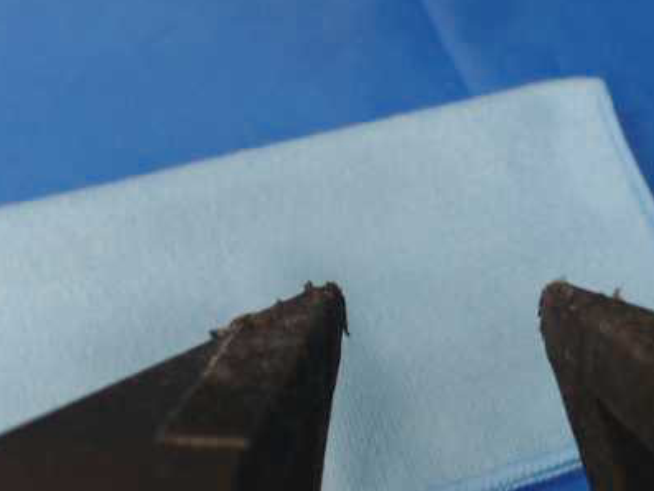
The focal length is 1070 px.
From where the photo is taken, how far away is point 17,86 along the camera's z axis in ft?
1.38

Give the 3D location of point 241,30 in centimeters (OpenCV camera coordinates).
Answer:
(-3.4, -8.7, 43.5)

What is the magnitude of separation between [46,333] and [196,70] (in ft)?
0.43

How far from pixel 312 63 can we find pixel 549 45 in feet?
0.31

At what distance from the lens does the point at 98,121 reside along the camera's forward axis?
16.04 inches

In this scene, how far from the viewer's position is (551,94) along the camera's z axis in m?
0.41

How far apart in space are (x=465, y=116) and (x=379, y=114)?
0.106ft

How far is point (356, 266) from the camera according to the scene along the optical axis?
36.3 centimetres

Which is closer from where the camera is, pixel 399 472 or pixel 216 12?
pixel 399 472

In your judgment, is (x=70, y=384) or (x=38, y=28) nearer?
(x=70, y=384)

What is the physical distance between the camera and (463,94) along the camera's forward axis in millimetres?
412

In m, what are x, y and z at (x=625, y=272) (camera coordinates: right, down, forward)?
(0.101, 0.009, 0.359)

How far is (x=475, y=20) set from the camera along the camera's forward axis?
0.44 m

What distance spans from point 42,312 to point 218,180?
0.08m

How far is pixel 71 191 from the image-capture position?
37.2cm

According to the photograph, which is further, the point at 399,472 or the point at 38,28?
the point at 38,28

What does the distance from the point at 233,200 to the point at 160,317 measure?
0.175ft

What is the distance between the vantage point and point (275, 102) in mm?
411

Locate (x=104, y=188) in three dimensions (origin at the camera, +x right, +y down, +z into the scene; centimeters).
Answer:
(-7.6, -1.9, 37.1)

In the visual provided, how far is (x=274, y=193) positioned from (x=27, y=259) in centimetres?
8.7

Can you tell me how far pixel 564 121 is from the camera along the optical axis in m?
0.40
